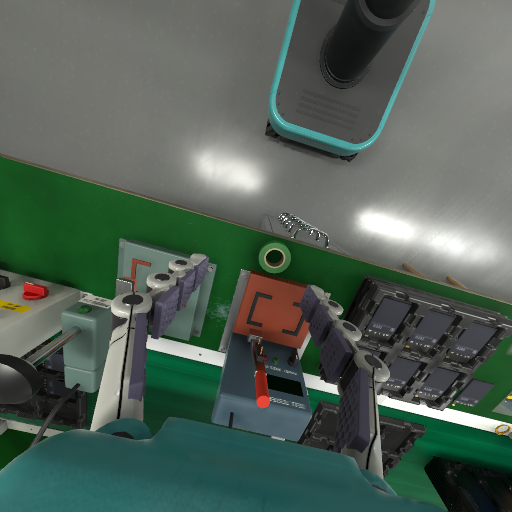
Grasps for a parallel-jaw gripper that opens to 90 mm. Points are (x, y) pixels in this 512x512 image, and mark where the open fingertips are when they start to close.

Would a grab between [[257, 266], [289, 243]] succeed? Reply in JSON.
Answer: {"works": true}

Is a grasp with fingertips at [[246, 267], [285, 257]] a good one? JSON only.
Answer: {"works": false, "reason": "finger_hits_object"}

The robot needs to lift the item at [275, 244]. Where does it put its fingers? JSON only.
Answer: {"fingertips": [[254, 259], [294, 251]]}

